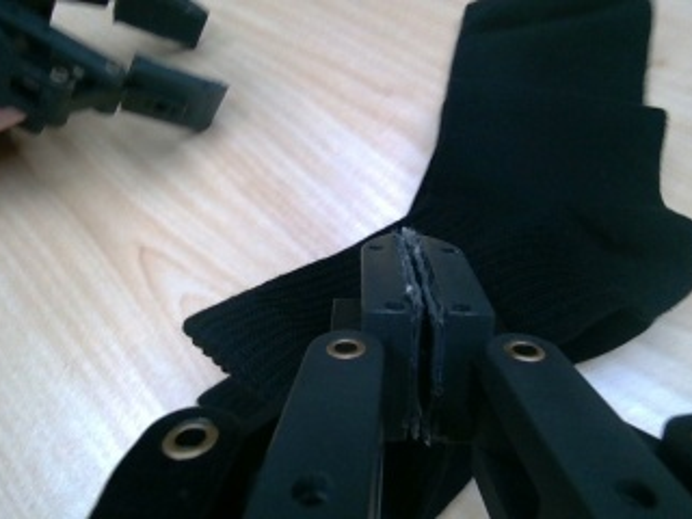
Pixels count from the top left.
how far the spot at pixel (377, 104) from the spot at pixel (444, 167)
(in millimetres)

Roughly 52 mm.

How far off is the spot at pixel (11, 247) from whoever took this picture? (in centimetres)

Roughly 20.1 cm.

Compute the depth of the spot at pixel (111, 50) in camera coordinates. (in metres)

Roughly 0.262 m.

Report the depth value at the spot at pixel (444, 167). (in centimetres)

Roughly 18.7 cm.

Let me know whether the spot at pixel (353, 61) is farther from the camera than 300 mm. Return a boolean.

False

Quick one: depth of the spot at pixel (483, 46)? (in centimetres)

Roughly 22.0 cm.

